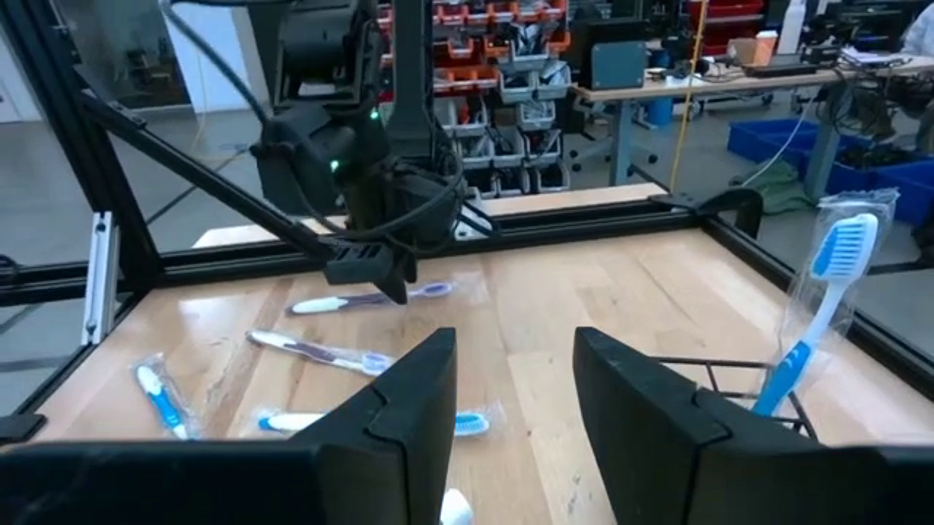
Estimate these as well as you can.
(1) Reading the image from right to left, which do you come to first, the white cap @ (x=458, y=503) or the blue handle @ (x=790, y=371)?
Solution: the blue handle
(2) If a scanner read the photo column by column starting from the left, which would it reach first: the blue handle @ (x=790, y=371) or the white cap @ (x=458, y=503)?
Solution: the white cap
